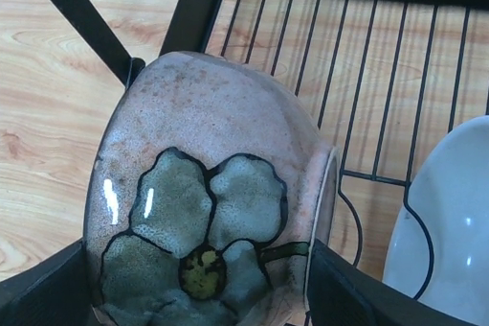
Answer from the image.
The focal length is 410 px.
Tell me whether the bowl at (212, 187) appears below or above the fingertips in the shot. above
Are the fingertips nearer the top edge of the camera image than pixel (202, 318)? yes
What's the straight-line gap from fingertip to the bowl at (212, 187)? approx 4.5cm
